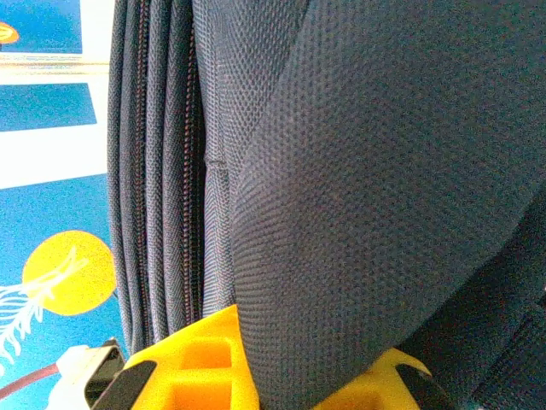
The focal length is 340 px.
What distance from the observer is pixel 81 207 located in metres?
0.679

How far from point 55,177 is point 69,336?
31.3 cm

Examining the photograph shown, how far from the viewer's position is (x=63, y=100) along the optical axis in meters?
0.703

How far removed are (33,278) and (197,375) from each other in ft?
2.343

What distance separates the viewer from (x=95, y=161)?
0.710 metres

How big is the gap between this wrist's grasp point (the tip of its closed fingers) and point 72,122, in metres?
0.770

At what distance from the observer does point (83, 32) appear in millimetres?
641

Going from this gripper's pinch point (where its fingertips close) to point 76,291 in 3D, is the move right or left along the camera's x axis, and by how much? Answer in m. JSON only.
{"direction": "left", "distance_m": 0.381}

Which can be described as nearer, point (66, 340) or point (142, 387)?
point (142, 387)

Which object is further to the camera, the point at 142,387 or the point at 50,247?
the point at 50,247

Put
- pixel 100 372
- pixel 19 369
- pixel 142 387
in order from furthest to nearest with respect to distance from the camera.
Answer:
pixel 19 369 > pixel 100 372 > pixel 142 387

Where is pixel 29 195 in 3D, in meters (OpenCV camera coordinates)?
(-0.469, -0.019, 0.643)

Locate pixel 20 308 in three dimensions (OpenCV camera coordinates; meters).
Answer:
(-0.455, 0.188, 0.603)

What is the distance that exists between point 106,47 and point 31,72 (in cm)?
15.6

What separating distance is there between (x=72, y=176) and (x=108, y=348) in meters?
0.561

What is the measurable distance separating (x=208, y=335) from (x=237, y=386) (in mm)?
20

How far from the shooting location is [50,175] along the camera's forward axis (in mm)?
666

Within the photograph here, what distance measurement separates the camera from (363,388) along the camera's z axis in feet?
0.191

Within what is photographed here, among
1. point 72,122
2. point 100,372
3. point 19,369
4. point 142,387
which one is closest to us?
point 142,387

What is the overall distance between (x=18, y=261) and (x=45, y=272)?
0.048 metres

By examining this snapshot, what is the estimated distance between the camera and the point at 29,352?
59.6cm

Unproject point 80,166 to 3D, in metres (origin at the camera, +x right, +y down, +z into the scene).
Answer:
(-0.398, -0.079, 0.694)

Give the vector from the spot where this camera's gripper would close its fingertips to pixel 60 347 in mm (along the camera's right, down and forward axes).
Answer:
(-394, 231, 523)

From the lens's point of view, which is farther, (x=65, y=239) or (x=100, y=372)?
(x=65, y=239)

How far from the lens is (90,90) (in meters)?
0.733

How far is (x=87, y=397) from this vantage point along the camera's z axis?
20.7cm

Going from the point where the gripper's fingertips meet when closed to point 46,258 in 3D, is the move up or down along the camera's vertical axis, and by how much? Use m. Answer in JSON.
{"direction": "down", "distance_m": 0.068}
